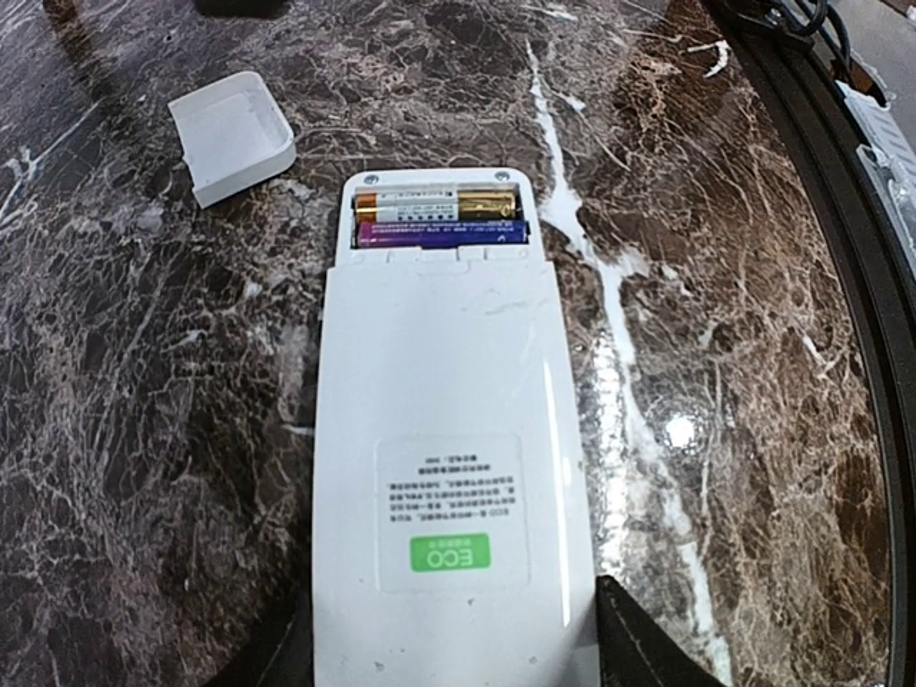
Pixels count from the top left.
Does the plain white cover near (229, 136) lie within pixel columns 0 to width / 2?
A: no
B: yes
B
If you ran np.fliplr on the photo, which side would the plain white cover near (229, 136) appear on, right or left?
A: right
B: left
A
